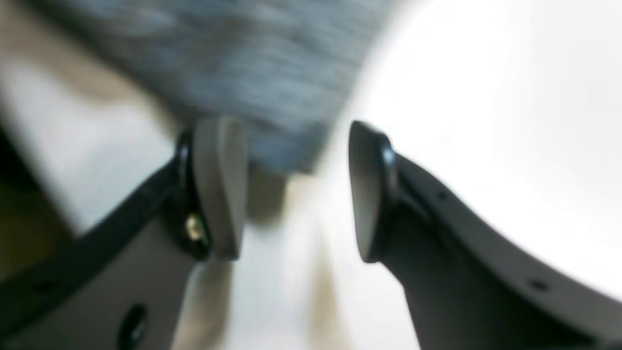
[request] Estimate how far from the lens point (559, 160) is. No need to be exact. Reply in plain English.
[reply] 15 cm from the camera.
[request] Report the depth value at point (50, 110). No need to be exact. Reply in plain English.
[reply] Estimated at 15 cm.
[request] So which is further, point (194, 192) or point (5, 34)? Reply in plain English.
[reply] Point (5, 34), it's more distant.
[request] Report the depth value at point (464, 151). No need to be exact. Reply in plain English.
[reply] I'd say 15 cm.
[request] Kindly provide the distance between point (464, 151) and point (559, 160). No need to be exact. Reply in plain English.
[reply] Just about 4 cm.
